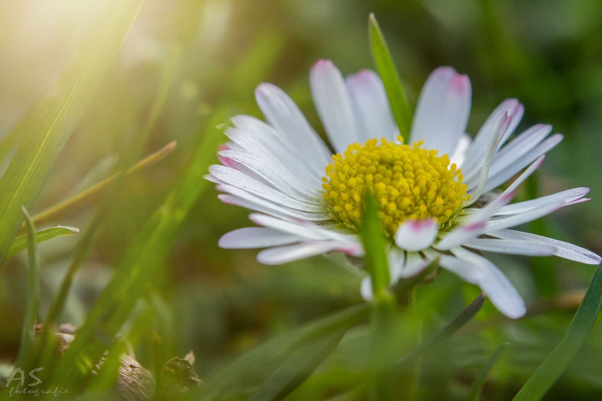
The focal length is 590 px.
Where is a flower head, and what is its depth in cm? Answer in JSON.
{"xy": [393, 174], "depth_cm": 3.5}
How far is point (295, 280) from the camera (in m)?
0.044
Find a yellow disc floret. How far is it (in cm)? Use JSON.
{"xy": [393, 184], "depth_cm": 3.4}
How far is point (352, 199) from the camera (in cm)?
3.4
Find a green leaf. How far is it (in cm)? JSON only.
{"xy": [113, 187], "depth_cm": 3.2}
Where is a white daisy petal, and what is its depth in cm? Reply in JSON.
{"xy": [261, 189], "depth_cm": 3.2}
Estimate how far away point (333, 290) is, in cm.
4.4
